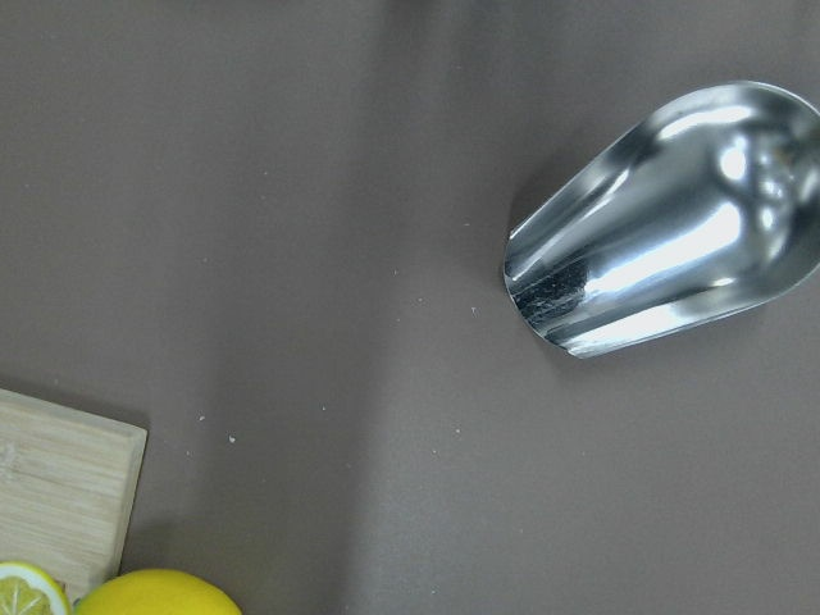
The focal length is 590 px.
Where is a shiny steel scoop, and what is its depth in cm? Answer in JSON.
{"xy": [687, 227], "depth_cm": 27.3}
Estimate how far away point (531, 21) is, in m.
0.292
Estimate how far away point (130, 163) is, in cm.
30.8
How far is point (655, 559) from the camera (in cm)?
30.4
